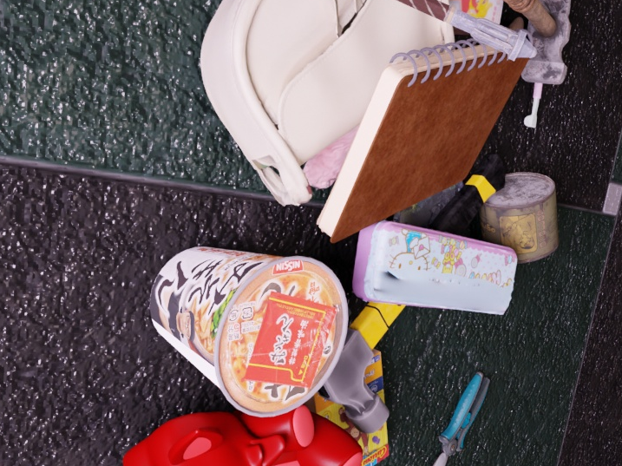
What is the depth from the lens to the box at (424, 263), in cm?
77.6
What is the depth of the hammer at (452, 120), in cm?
80.5
